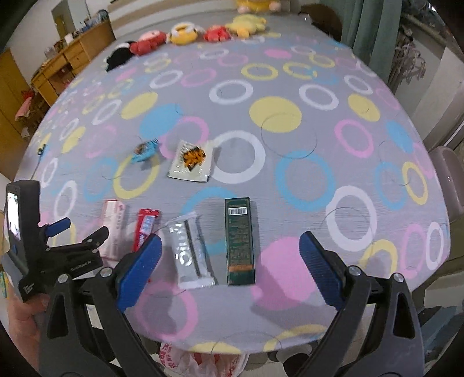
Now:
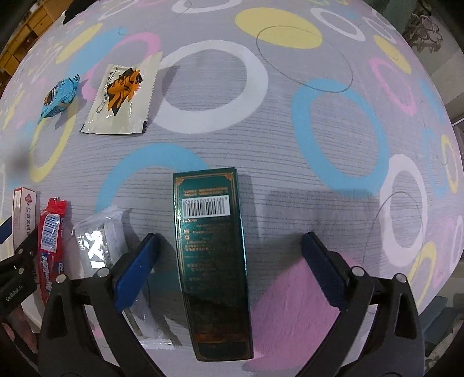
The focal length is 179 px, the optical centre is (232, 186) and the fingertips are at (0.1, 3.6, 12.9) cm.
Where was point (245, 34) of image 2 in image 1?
[255, 125]
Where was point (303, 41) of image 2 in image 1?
[288, 126]
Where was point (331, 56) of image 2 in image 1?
[304, 132]
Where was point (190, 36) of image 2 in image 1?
[225, 126]
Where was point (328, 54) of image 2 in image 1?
[303, 131]
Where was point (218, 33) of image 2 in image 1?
[240, 123]
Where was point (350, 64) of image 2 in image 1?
[317, 134]
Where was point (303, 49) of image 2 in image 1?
[287, 132]
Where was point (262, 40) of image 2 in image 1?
[264, 129]
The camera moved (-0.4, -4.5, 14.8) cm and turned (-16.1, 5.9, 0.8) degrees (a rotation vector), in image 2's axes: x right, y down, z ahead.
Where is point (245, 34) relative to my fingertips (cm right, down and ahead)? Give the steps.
Match in image 1: (255, 125)
Lens distortion: too large to triangulate
Estimated depth ≈ 13.6 cm
Right of the camera ≈ 1.4 cm
Down from the camera ≈ -15.9 cm
From the fingertips = (right, down, depth) - fingertips = (1.4, -15.9, 13.6) - (0.1, 3.6, 12.9) = (1.3, -19.5, 0.7) cm
Between the fingers? no
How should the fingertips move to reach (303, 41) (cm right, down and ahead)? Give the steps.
Match in image 1: (288, 126)
Lens distortion: too large to triangulate
Estimated depth ≈ 13.8 cm
Right of the camera ≈ 7.9 cm
Down from the camera ≈ -16.1 cm
From the fingertips = (right, down, depth) - fingertips = (7.9, -16.1, 13.8) - (0.1, 3.6, 12.9) = (7.8, -19.7, 0.9) cm
Between the fingers? no
